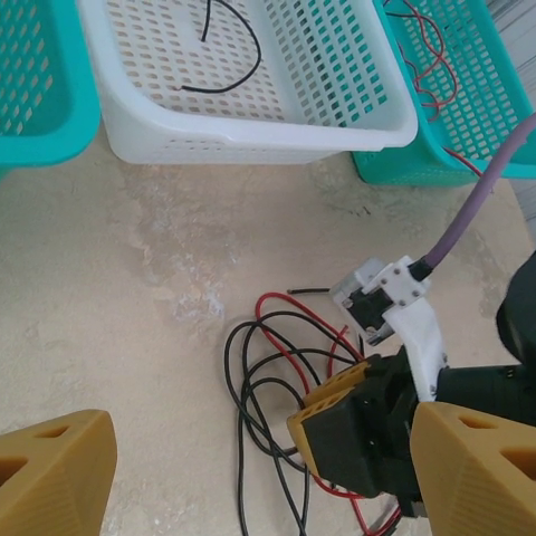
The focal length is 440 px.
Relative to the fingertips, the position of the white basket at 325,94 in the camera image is higher.
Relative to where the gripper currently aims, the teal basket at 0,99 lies 15.3 cm to the left and 4.8 cm up.
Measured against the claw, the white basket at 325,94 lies right.
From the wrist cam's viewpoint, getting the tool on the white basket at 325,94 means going up.
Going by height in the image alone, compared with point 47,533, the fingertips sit higher.
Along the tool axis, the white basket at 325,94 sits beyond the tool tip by 36.9 cm.
